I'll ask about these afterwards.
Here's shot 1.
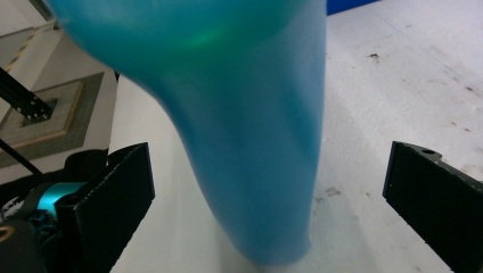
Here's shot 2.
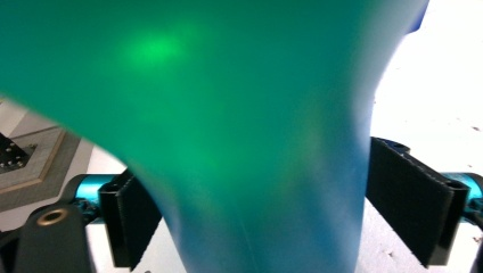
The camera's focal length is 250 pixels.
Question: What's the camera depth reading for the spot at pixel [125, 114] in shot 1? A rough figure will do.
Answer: 0.25 meters

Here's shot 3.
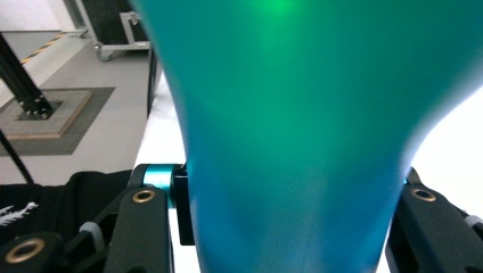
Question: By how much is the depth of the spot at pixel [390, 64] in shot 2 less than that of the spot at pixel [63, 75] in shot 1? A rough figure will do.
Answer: 1.48 meters

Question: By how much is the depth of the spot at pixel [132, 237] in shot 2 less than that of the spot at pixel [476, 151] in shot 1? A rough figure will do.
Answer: 0.08 meters

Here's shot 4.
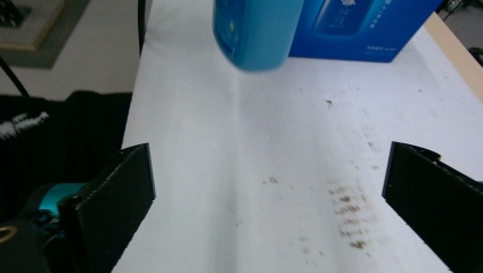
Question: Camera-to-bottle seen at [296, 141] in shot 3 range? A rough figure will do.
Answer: 0.05 meters

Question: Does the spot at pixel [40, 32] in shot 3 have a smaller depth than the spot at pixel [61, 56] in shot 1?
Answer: No

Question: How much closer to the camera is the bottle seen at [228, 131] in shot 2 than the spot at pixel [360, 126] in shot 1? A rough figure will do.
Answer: 0.13 meters

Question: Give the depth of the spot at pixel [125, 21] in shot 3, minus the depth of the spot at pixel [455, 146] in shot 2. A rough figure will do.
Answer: 1.61 meters

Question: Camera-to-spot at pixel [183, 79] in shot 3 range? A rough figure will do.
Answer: 0.05 meters

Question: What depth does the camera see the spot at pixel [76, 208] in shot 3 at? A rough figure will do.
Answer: 0.30 meters

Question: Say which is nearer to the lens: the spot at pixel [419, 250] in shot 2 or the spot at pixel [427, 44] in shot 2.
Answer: The spot at pixel [419, 250] in shot 2

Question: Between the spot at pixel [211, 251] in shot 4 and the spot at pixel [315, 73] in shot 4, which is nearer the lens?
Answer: The spot at pixel [211, 251] in shot 4

